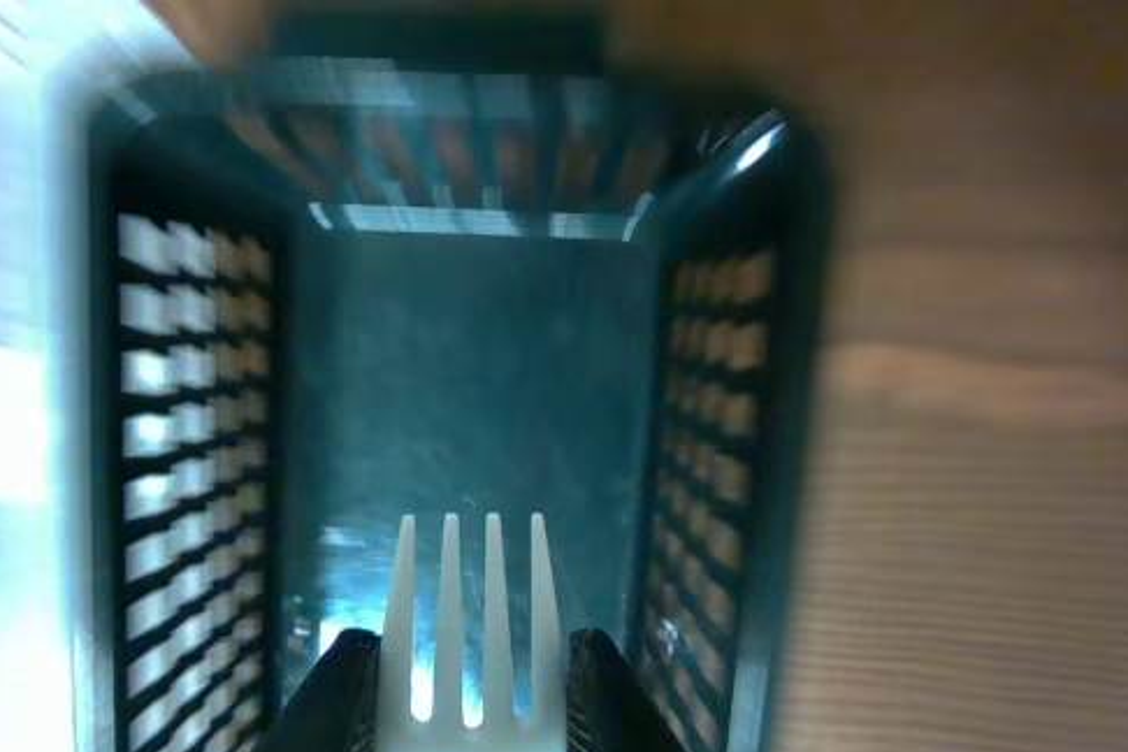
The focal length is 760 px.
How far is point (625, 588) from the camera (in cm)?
21.4
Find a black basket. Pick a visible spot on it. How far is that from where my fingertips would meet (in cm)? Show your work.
Where the fingertips would meet: pixel (465, 691), depth ≈ 9.5 cm
Black basket: pixel (456, 270), depth ≈ 20.3 cm
Forward = object depth - fingertip depth = 20.3 - 9.5 = 10.8 cm
Right of the fingertips ≈ -0.3 cm
Down from the fingertips ≈ -7.4 cm
Straight-line distance = √(forward² + right² + down²) = √(10.8² + (-0.3)² + (-7.4)²) = 13.1 cm
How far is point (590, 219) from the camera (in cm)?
19.7
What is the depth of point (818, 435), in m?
0.205
